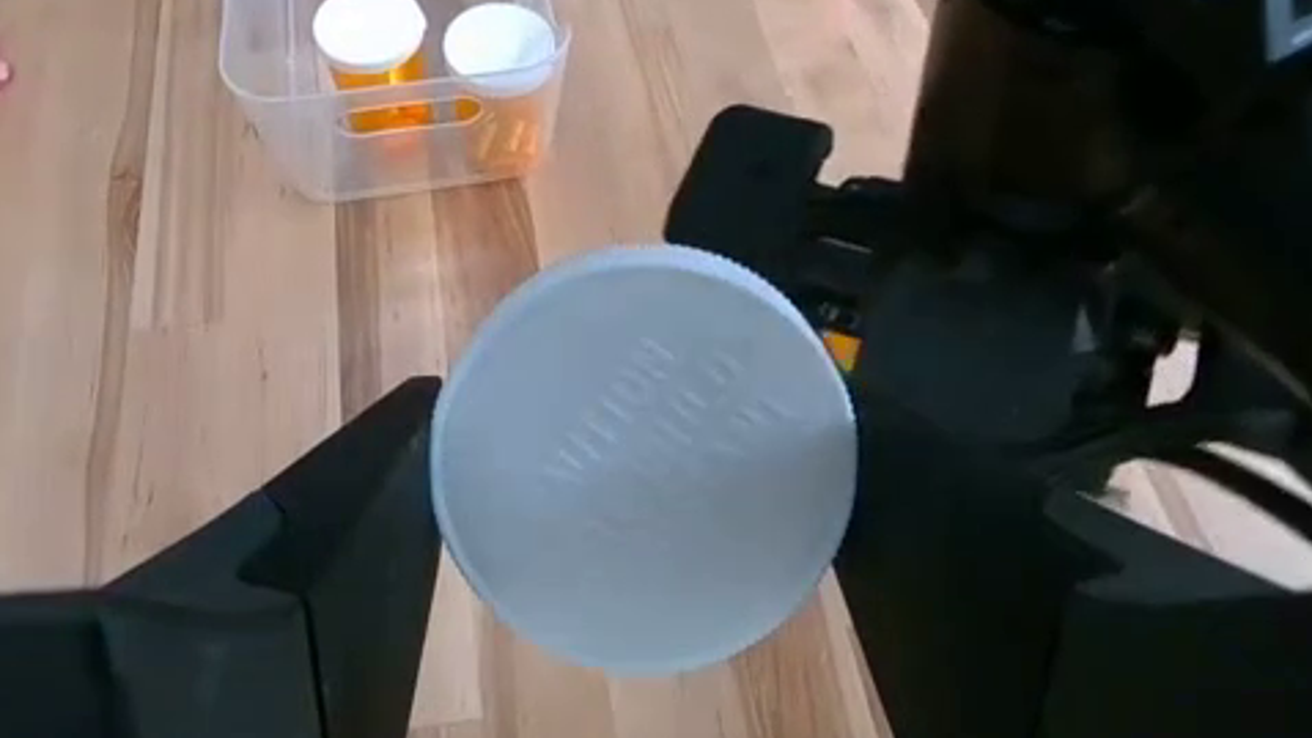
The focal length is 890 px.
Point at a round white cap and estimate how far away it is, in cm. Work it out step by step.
Location: (369, 26)
Opposite edges: (314, 37), (425, 18)
Apparent span = sqrt((425 - 314)^2 + (37 - 18)^2) = 113 px
Physical span: about 4.6 cm
Depth = focal length * physical span / apparent span = 890 * 4.6 / 113 = 36.2 cm
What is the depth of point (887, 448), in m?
0.085
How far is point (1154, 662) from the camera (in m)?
0.052
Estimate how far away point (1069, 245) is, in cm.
16.9
